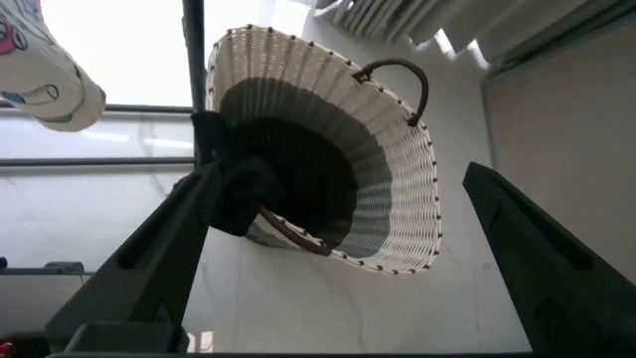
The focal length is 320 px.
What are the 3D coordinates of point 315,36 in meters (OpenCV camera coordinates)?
(-0.002, -0.453, 1.039)

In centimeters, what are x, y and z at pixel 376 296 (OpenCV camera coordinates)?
(18.1, 36.2, 96.2)

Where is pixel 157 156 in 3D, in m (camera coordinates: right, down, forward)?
(-0.396, -0.049, 0.800)

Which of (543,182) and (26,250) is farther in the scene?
(543,182)

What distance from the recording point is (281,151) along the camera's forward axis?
85.4 cm

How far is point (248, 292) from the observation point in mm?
835

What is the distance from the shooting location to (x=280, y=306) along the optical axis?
2.817ft

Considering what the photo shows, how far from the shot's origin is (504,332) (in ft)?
3.624

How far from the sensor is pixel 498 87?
1221 millimetres

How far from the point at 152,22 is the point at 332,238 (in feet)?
2.338

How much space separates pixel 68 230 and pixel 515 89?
142.8 cm

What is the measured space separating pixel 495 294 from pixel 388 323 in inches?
17.66

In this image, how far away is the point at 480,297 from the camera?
1097mm

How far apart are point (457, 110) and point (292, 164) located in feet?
2.347

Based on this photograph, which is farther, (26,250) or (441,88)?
(441,88)

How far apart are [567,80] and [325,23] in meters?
0.793

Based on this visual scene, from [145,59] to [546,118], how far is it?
4.019ft

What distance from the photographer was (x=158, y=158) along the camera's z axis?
0.796m

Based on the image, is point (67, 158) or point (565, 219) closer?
point (67, 158)

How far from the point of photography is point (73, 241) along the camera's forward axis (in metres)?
0.713

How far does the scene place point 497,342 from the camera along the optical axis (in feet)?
3.569
